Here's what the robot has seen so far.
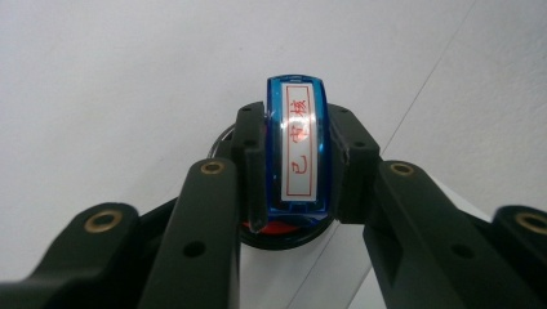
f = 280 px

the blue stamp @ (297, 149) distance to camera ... 9.9 cm.
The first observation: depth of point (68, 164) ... 14.5 cm.
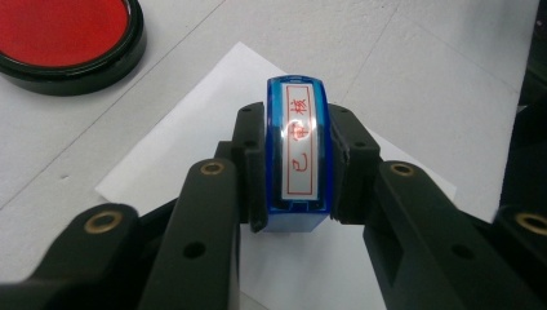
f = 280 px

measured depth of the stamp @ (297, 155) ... 9.6 cm.
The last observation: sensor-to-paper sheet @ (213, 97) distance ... 14.3 cm.
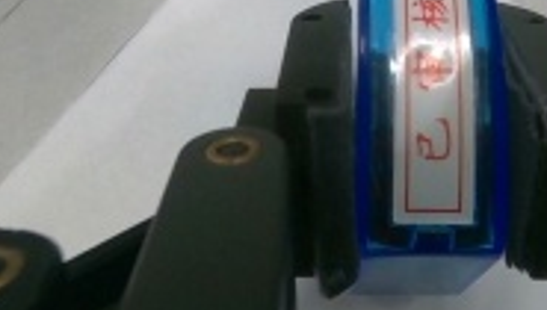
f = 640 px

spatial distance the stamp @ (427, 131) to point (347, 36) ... 2.1 cm.
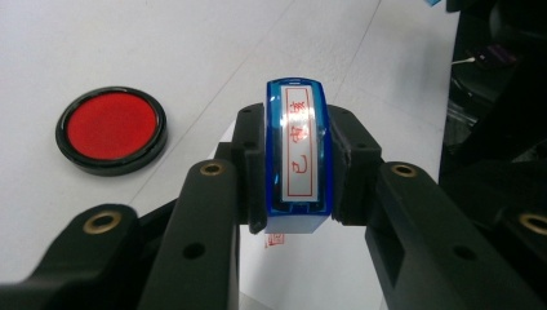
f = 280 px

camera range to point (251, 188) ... 9.0 cm.
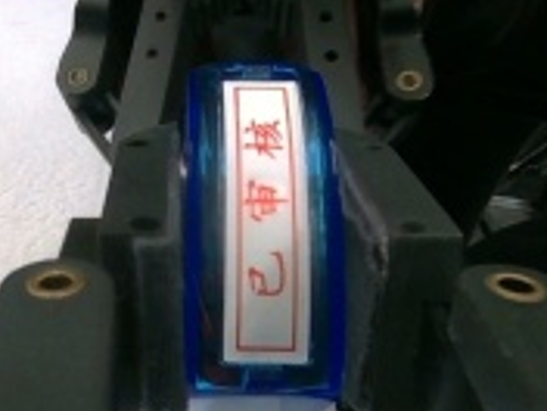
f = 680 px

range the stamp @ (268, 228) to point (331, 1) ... 8.0 cm.
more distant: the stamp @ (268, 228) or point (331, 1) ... Point (331, 1).
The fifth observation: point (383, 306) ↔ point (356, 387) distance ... 1.4 cm.
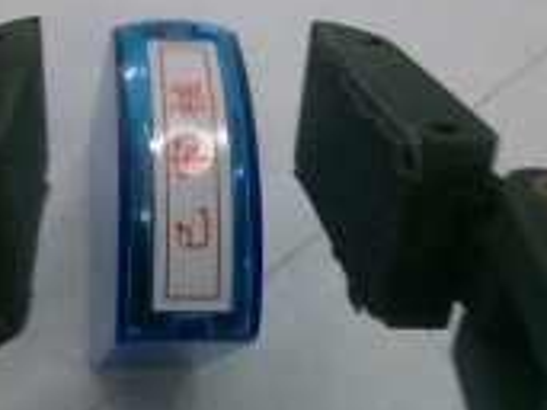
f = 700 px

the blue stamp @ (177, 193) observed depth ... 9.2 cm.
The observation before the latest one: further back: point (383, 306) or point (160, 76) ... Point (160, 76).
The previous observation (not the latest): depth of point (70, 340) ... 6.7 cm.
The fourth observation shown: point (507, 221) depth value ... 6.3 cm.
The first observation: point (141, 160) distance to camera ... 14.8 cm.
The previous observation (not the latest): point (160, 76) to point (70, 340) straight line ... 9.4 cm.
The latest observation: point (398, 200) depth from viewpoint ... 8.6 cm.
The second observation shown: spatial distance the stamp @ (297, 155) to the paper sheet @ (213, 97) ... 6.7 cm.
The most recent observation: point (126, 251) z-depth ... 9.2 cm.
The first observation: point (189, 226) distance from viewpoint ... 5.9 cm.
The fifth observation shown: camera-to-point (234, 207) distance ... 10.0 cm.
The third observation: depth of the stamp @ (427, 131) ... 9.5 cm.
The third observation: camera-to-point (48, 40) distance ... 14.0 cm.
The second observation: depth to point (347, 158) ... 8.4 cm.
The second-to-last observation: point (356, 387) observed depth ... 9.6 cm.
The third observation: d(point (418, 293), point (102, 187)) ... 6.5 cm.
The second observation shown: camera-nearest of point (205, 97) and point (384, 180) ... Point (384, 180).
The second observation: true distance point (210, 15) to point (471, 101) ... 17.5 cm.
